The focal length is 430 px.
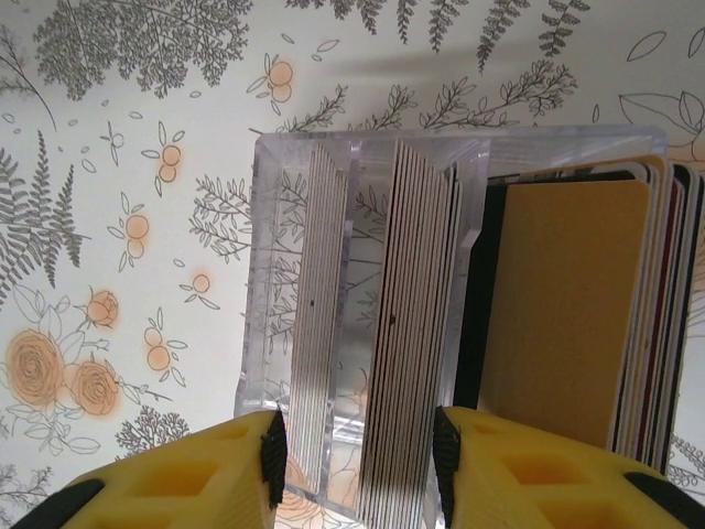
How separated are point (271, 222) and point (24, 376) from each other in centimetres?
16.4

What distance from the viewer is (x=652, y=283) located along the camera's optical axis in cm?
7.3

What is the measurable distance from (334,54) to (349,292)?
0.09m

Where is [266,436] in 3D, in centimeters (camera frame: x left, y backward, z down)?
(1.6, -7.7, 3.1)

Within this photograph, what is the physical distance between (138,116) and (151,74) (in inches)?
0.77

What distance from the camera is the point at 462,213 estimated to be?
0.09 meters

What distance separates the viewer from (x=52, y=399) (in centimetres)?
21.8

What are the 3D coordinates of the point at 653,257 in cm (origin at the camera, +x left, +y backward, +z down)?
(-5.1, -7.2, -0.1)

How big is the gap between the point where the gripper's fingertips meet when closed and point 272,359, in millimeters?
93

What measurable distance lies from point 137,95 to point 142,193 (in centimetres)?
4.5

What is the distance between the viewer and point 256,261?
0.18m

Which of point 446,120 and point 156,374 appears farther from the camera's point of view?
point 156,374

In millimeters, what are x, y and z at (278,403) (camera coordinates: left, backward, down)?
(32, -179, 58)

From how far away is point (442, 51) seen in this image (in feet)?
0.51

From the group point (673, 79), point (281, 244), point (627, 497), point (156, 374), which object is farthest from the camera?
point (156, 374)

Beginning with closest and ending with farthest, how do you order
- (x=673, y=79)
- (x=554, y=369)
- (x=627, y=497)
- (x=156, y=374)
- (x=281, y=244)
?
(x=627, y=497), (x=554, y=369), (x=673, y=79), (x=281, y=244), (x=156, y=374)

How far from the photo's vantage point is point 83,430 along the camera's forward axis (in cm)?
21.2

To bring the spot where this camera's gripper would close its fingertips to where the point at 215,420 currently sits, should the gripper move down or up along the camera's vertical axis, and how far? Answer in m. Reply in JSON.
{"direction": "down", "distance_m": 0.033}

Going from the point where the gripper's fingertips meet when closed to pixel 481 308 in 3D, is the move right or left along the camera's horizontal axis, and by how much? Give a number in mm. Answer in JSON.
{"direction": "right", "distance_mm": 26}

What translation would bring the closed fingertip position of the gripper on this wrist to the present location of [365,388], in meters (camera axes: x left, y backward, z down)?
(-0.002, -0.074, 0.013)

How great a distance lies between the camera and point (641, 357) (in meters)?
0.07

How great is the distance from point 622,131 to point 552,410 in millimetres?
103

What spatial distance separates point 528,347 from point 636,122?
0.327ft

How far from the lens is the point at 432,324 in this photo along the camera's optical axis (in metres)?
0.09

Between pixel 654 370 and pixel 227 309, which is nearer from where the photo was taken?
pixel 654 370

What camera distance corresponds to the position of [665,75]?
13.5cm
